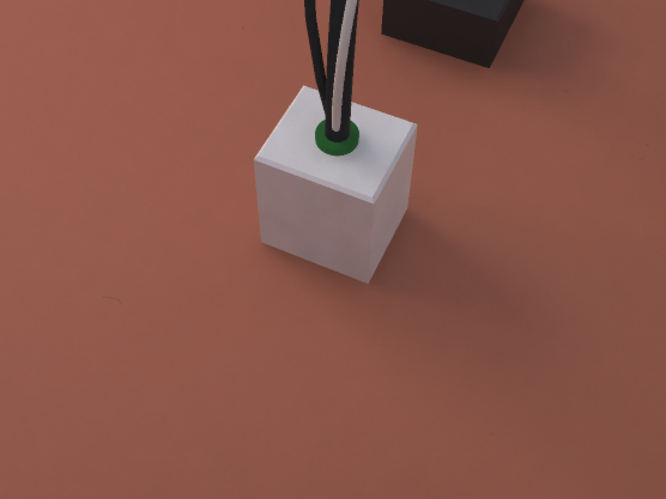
Query: Tell which is farther away: the spot at pixel (290, 189) or the spot at pixel (421, 154).
Result: Farther: the spot at pixel (421, 154)
Query: Work out how far the spot at pixel (300, 55) is from the camera's viewpoint.
Result: I'd estimate 62.7cm.
Query: I'd like to know the distance between the spot at pixel (5, 206) and the spot at pixel (411, 194).
Result: Around 24.5cm, point to point.
Query: What's the distance from my viewpoint to the spot at pixel (411, 194)?
Result: Approximately 55.9cm.
Query: Would the spot at pixel (377, 83) be farther from the viewpoint than the spot at pixel (282, 132)? Answer yes or no.
Result: Yes
Query: The spot at pixel (377, 83) is how far from the spot at pixel (290, 189)?
Result: I get 16.4cm.
